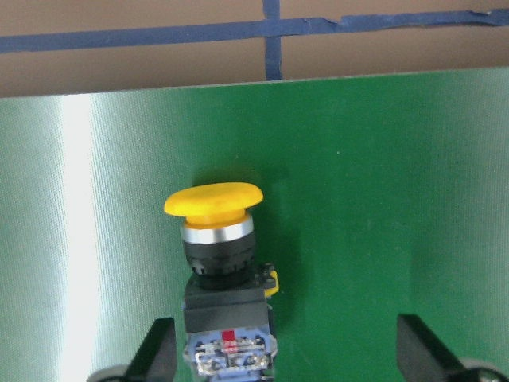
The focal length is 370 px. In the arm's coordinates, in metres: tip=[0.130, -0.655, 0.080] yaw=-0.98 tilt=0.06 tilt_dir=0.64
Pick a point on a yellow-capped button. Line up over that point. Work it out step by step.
Yellow-capped button: at (218, 204)
Spot straight below the gripper: (281, 313)
Gap right in the image ≈ -0.024 m
Gap up in the image ≈ 0.054 m
Image right, in the arm's axes = (cos(yaw), sin(yaw)) = (cos(-0.98), sin(-0.98)) = (0.557, -0.830)
Image up, in the arm's axes = (-sin(yaw), cos(yaw)) = (0.830, 0.557)
Move = gap right × image right + gap up × image up = -0.024 × (0.557, -0.830) + 0.054 × (0.830, 0.557) = (0.031, 0.050) m
Target = tip + move = (0.130, -0.655) + (0.031, 0.050) = (0.161, -0.605) m
Distance to move = √(0.031² + 0.050²) = 0.059 m
Lined up before the move (within 0.02 m)? 0.059 ≥ 0.02, so no
